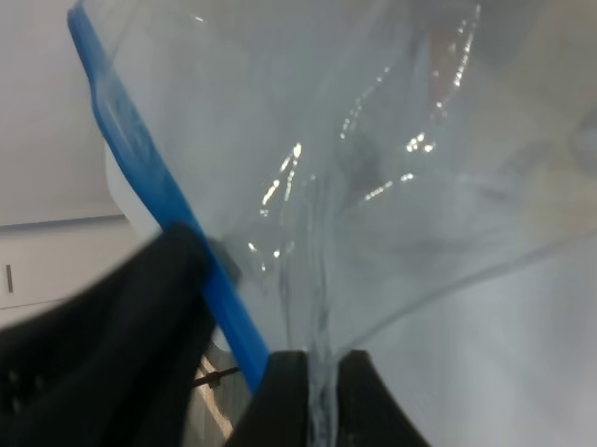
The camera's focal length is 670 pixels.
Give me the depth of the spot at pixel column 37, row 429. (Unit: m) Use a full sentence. Looking through the camera, the spot at pixel column 37, row 429 is about 0.090 meters away.
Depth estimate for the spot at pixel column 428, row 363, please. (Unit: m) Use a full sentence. In this image, the depth of the spot at pixel column 428, row 363 is roughly 0.287 meters.
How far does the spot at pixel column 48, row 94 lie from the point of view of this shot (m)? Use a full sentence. In camera coordinates, the spot at pixel column 48, row 94 has a depth of 0.818 meters.
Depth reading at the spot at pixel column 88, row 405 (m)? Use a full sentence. The spot at pixel column 88, row 405 is at a depth of 0.101 meters.
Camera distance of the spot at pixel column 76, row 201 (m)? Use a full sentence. From the lens, the spot at pixel column 76, row 201 is about 0.949 meters away.
